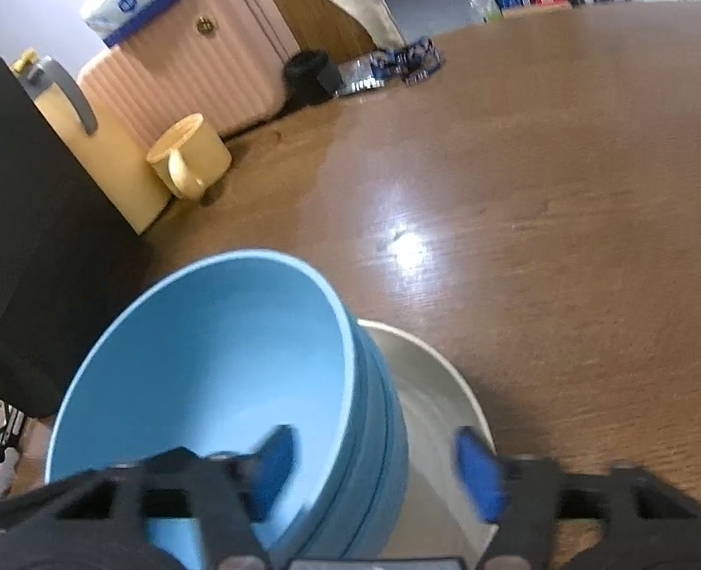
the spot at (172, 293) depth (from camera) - 7.3 inches
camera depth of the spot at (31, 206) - 15.8 inches
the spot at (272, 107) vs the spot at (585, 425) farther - the spot at (272, 107)
